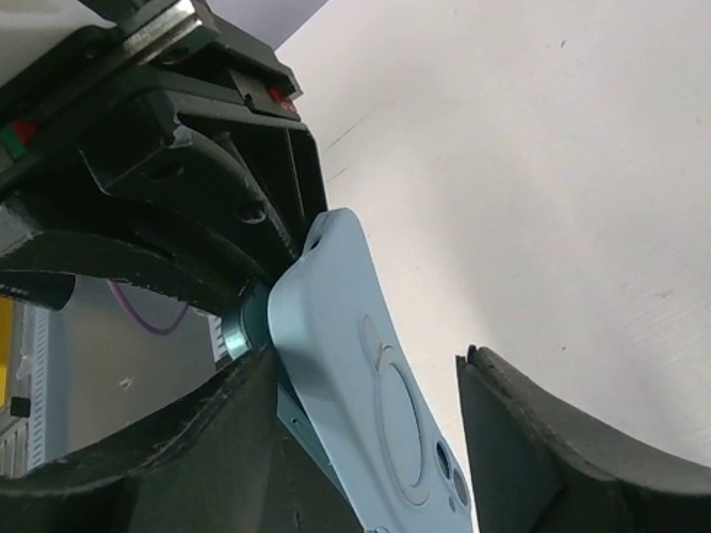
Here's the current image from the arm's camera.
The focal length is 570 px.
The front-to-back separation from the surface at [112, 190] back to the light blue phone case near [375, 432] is 3.1 cm.
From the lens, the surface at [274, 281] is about 17.4 cm away.
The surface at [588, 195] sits 39.5 cm from the camera.
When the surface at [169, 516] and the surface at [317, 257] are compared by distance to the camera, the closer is the surface at [169, 516].
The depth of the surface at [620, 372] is 34.1 cm.
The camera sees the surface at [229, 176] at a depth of 13.8 cm.
